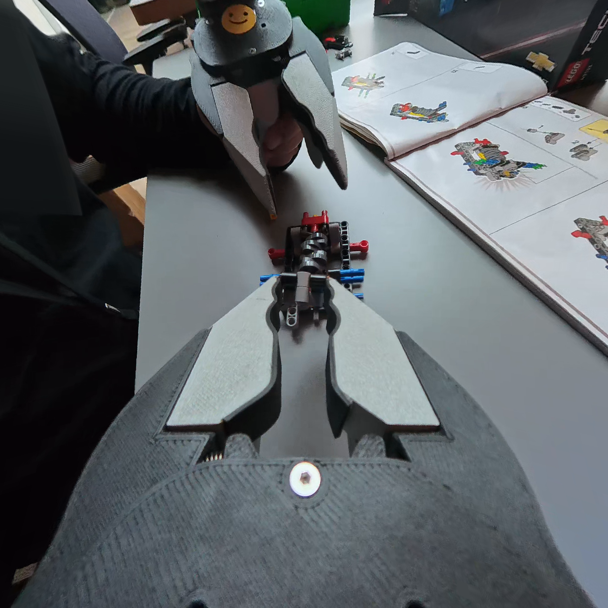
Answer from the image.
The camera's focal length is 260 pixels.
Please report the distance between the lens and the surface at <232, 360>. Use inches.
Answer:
About 3.2 in.
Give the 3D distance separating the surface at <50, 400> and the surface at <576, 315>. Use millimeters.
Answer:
Just about 373 mm.
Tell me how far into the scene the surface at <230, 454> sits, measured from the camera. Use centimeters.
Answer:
Close to 5.7 cm.
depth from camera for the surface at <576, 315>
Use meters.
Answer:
Maybe 0.159 m.
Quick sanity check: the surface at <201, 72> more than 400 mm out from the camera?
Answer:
no
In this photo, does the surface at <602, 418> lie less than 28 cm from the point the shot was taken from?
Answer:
yes
